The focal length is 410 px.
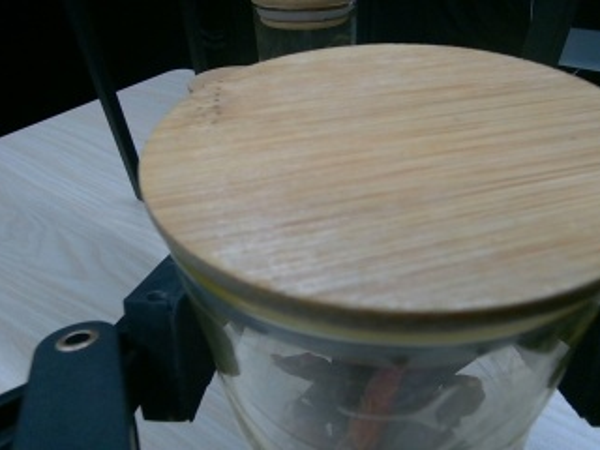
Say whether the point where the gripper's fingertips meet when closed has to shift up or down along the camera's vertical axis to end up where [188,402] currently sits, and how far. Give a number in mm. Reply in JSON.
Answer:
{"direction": "down", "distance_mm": 25}

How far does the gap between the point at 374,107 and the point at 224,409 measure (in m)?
0.205

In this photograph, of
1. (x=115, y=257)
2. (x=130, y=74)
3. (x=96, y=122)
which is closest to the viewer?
(x=115, y=257)

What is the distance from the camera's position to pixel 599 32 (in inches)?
58.56

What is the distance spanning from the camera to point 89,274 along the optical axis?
316 millimetres

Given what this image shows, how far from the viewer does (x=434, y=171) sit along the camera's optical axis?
2.09 inches

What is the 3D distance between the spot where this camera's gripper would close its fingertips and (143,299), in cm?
6.0

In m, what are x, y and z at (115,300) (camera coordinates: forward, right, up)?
(0.294, -0.127, -0.053)

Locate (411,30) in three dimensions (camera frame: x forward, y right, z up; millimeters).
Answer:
(1884, 529, 920)

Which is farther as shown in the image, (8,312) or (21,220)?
(21,220)

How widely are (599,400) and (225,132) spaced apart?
3.09 inches

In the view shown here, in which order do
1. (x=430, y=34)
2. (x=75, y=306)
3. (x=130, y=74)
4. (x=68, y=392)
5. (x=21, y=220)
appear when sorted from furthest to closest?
1. (x=430, y=34)
2. (x=130, y=74)
3. (x=21, y=220)
4. (x=75, y=306)
5. (x=68, y=392)

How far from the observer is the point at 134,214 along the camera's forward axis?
1.210 feet

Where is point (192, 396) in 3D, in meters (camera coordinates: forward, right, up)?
(0.076, -0.020, -0.031)

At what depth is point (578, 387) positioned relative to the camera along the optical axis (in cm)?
7.0

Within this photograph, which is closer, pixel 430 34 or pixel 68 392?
pixel 68 392

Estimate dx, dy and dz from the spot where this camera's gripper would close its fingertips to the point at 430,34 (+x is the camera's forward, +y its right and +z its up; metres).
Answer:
(1.926, 0.652, 0.986)

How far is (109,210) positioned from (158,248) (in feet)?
0.257

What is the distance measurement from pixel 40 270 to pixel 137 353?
30.2 cm

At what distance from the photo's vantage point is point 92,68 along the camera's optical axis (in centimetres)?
30.6

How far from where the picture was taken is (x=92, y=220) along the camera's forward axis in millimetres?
367

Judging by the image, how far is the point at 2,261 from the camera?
33.5cm

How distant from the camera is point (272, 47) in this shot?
25.1 cm

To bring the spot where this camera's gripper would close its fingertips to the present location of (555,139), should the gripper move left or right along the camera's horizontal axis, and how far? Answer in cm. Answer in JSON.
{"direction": "right", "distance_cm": 1.9}

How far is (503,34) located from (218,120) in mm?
2201

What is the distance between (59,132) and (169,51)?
1.177 metres

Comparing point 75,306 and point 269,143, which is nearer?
point 269,143
